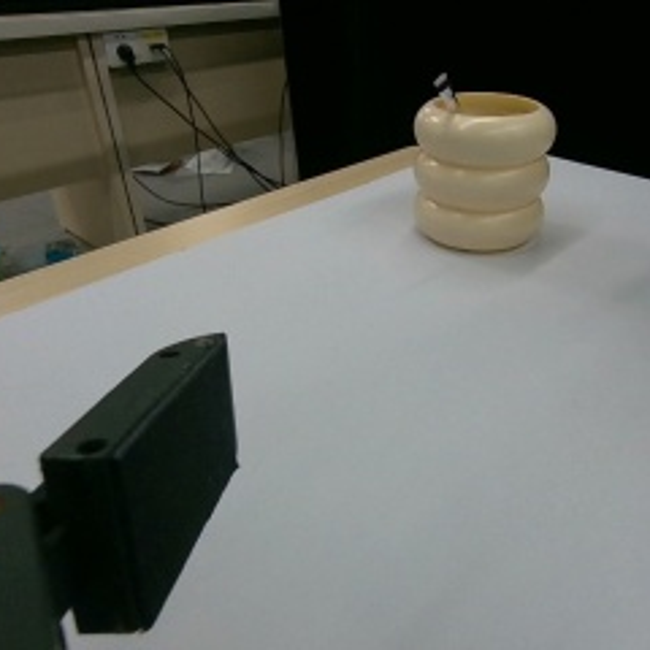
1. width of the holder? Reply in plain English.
Something like 96 mm.
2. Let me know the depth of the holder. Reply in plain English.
Somewhere near 410 mm.
